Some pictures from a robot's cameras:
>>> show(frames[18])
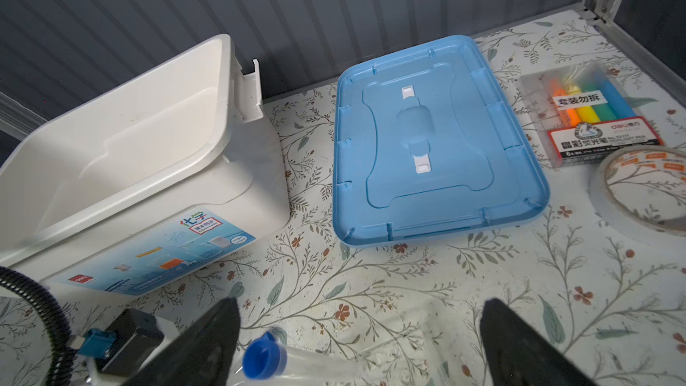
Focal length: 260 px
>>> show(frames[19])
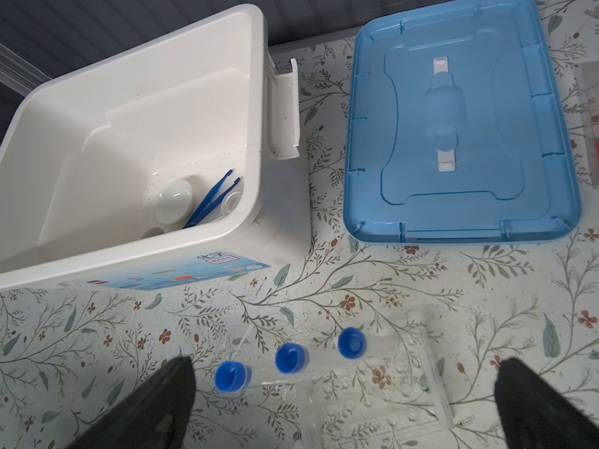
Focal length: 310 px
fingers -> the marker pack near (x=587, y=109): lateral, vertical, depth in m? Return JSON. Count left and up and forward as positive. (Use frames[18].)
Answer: {"left_m": -0.270, "up_m": 0.002, "forward_m": 0.237}
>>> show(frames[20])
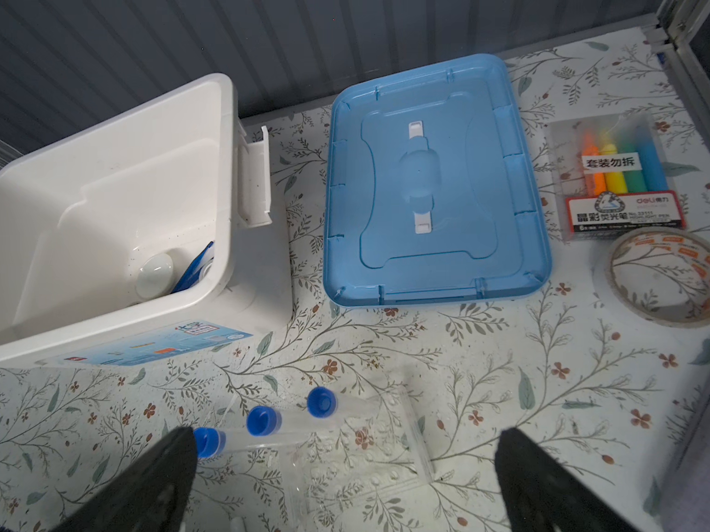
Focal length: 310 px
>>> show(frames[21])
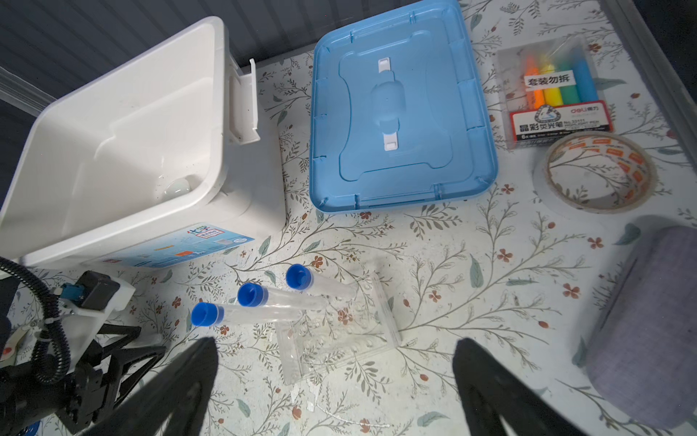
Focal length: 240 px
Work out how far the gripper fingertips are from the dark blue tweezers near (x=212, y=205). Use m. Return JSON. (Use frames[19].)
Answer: {"answer_m": 0.398}
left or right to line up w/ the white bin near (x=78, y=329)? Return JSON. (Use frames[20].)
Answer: {"answer": "left"}
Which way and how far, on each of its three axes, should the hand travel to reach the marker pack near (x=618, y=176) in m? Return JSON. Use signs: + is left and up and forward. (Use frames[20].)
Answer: {"left_m": -0.284, "up_m": 0.024, "forward_m": 0.259}
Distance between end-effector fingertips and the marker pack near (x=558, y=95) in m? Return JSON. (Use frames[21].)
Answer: {"answer_m": 0.379}
